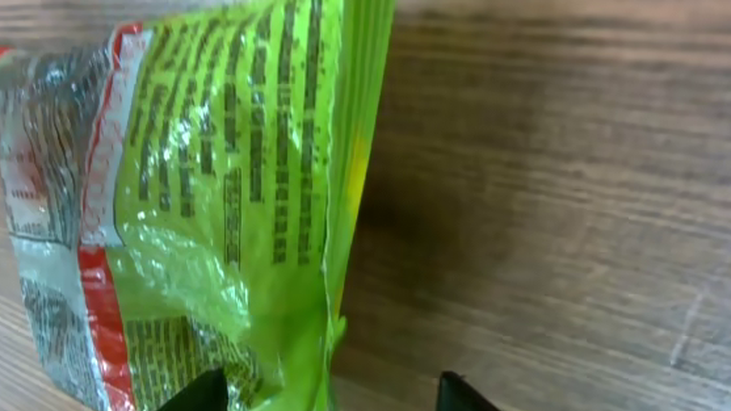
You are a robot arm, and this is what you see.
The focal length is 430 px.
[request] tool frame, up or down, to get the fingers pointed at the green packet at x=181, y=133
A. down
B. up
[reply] B. up
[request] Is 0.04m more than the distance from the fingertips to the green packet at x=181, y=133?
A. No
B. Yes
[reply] A. No
